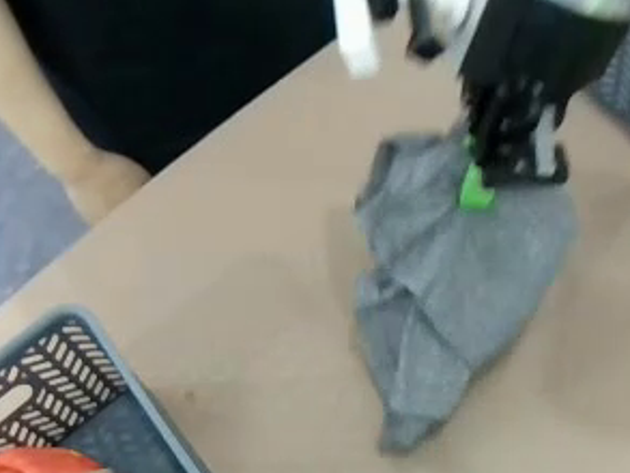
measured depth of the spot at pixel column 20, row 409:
513 mm
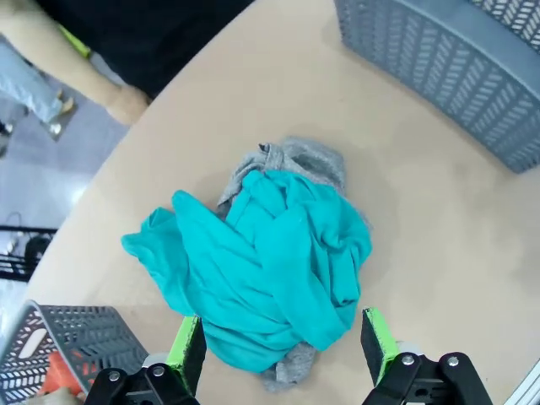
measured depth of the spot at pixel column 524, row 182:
265 mm
